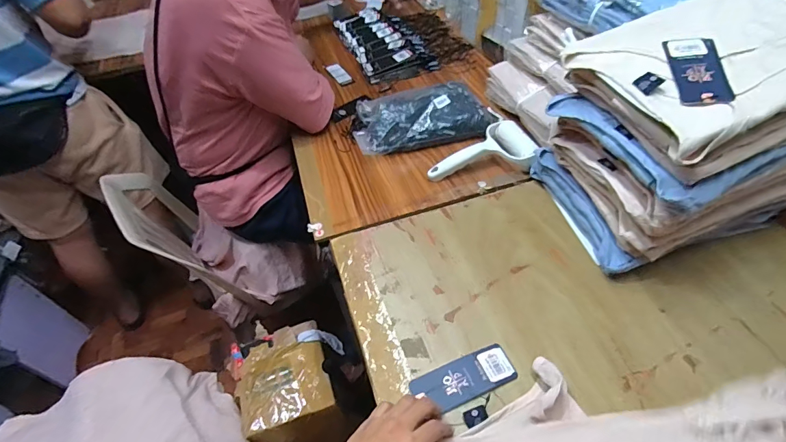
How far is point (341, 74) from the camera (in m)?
1.002
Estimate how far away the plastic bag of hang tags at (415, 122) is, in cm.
78.9
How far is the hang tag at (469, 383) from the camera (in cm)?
45.9
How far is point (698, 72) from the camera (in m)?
0.433
